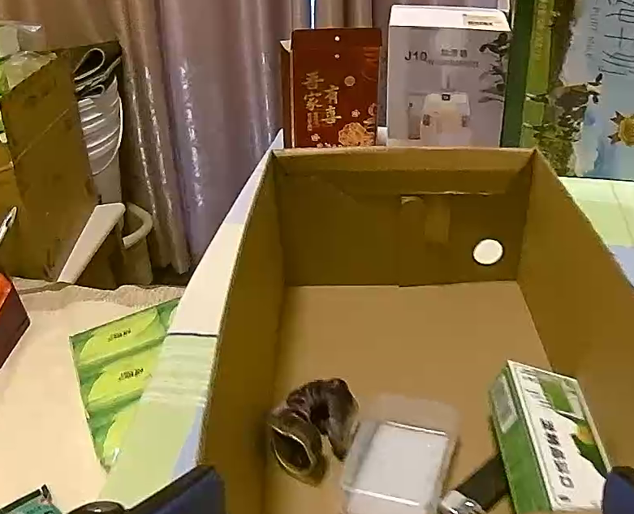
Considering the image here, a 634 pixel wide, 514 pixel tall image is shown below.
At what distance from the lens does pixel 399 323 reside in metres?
0.485

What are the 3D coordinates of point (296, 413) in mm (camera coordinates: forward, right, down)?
(357, -14, 94)

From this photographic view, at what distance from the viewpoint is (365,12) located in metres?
1.506

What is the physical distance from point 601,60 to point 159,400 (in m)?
0.580

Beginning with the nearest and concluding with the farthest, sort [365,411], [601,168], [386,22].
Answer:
1. [365,411]
2. [601,168]
3. [386,22]

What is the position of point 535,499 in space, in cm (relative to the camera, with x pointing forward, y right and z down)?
(28.4, 11.3, 12.7)

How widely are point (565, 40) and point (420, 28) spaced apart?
163 millimetres

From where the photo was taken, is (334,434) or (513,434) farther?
(334,434)

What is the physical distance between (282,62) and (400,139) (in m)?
0.169

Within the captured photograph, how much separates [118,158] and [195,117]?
248mm

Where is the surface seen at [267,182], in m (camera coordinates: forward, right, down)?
(0.450, -0.038, -0.056)

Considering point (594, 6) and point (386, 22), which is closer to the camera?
point (594, 6)

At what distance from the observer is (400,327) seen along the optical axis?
0.480 metres

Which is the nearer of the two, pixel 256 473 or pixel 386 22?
pixel 256 473

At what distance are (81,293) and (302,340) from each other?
70.6cm

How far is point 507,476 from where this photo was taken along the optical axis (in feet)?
1.052

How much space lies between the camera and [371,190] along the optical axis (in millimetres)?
482

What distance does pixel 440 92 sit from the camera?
667 millimetres

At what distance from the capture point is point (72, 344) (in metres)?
0.782

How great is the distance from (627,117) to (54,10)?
166.9cm

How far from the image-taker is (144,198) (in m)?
1.827

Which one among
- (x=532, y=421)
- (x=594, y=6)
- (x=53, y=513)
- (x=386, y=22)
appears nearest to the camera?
(x=532, y=421)

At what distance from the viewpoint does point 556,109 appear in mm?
656
